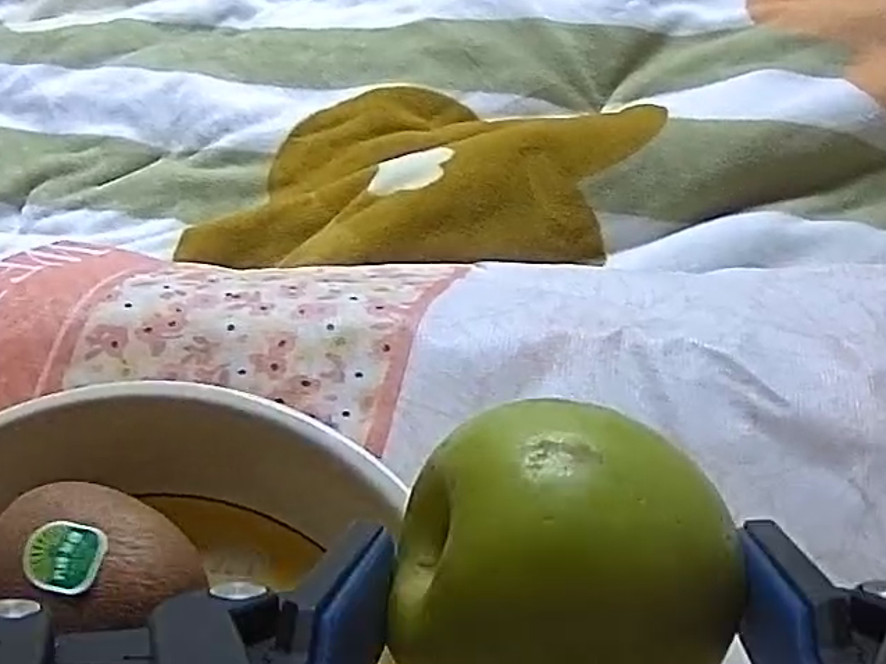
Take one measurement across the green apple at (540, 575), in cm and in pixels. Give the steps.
Physical span: about 4.4 cm
Opposite edges: (398, 551), (741, 611)
Apparent span = sqrt((741 - 398)^2 + (611 - 551)^2) = 348 px
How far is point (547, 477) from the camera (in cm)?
11.8
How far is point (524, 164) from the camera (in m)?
0.600
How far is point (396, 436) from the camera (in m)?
0.276
